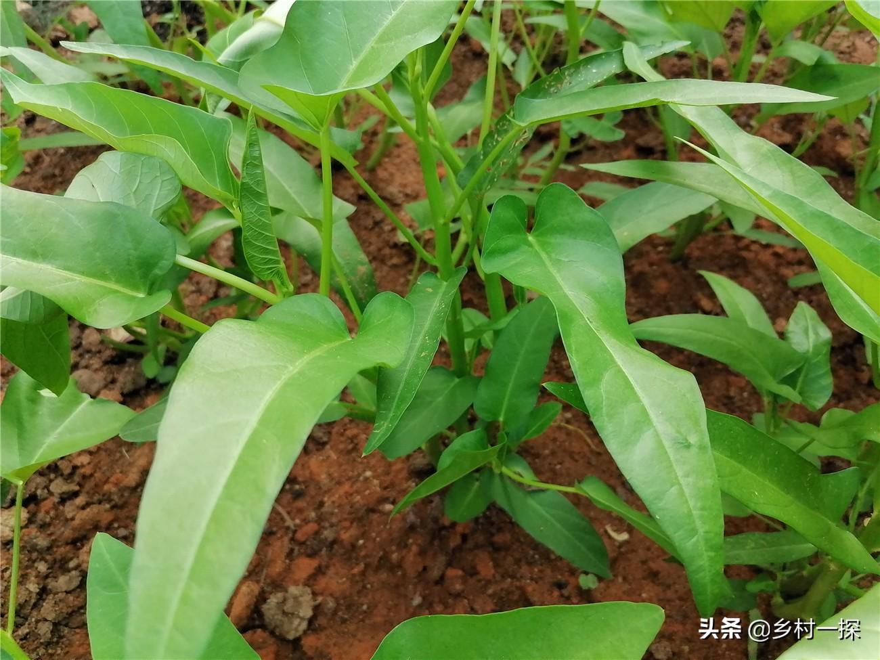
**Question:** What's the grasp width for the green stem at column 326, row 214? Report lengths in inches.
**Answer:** 0.1 in

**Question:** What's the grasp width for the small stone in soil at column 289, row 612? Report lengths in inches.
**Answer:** 0.7 in

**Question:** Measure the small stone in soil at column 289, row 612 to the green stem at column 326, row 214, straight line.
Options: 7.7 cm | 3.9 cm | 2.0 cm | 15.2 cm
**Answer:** 15.2 cm

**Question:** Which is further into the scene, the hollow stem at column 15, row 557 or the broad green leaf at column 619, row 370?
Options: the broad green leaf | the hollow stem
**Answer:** the hollow stem

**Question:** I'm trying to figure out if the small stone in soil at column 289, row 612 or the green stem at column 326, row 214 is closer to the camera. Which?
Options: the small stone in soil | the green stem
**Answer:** the green stem

